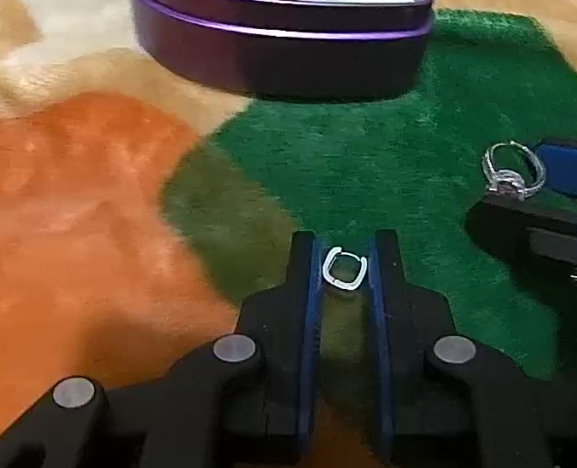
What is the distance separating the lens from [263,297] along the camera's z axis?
10.1 centimetres

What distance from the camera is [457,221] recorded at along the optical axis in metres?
0.144

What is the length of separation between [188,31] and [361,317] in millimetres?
92

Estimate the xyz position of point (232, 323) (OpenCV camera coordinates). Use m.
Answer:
(-0.013, 0.020, 0.116)

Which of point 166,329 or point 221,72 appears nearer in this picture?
point 166,329

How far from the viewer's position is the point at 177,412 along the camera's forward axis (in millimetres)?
72

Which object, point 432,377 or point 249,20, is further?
point 249,20

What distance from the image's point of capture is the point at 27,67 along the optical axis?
149 millimetres

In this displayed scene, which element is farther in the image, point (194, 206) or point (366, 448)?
point (194, 206)

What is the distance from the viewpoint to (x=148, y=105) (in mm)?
152

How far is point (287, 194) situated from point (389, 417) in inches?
3.13

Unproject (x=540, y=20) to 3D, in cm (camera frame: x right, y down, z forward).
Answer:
(9.2, -7.6, 16.5)

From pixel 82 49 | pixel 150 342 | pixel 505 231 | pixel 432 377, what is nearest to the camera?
pixel 432 377

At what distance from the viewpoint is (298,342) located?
0.089 m

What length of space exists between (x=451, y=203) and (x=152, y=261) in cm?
8.4

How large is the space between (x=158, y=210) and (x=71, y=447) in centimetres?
7.5

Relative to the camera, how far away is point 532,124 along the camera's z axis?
0.160 meters

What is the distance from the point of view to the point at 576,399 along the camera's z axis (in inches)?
2.79

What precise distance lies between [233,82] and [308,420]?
4.27 inches

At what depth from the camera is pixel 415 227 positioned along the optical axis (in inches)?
5.60

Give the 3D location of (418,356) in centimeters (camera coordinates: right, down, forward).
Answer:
(2.1, 2.1, 8.5)

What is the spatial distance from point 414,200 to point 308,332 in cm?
6.8

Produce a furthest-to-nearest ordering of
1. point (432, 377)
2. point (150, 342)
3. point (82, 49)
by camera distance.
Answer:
point (82, 49), point (150, 342), point (432, 377)
